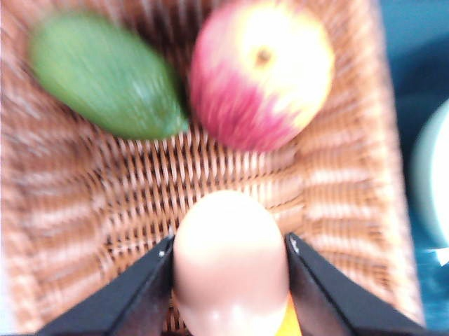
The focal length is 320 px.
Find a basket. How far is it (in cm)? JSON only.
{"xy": [337, 210], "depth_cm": 19.2}
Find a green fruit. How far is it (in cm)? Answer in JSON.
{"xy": [106, 81], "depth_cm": 15.1}
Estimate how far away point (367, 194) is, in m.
0.174
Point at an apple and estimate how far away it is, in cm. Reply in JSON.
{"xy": [263, 73], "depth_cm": 14.1}
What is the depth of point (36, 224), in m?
0.155
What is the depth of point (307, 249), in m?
0.110
